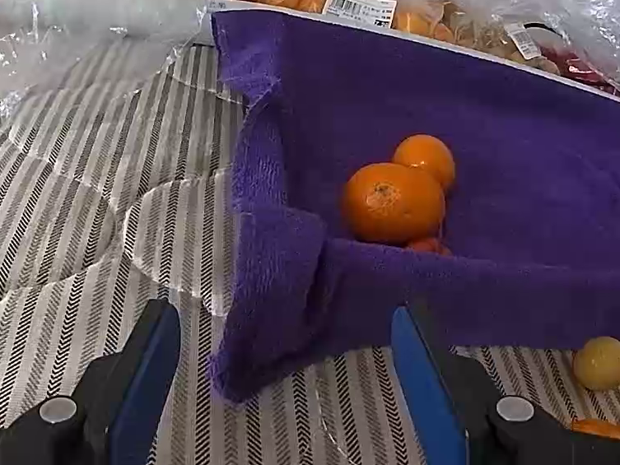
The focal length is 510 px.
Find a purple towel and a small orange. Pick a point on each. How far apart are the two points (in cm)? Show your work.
Purple towel: at (557, 163), depth: about 29.9 cm
Small orange: at (387, 203), depth: about 19.0 cm
Difference across the image: about 14.1 cm
Depth difference = 29.9 - 19.0 = 10.9 cm
Total distance = sqrt(difference across the image^2 + depth difference^2) = sqrt(14.1^2 + 10.9^2) = 17.8 cm
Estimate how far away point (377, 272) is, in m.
0.159
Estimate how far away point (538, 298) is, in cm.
17.1
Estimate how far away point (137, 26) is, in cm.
26.8
